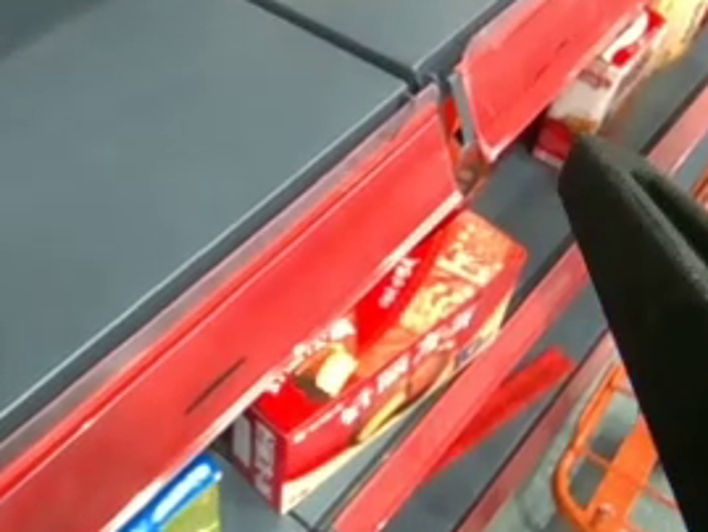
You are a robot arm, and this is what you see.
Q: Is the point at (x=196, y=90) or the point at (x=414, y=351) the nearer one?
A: the point at (x=196, y=90)
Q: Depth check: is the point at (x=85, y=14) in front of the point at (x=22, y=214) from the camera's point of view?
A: no
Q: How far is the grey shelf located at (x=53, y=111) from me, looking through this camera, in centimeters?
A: about 26.9 cm
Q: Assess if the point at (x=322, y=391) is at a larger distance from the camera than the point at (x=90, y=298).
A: yes
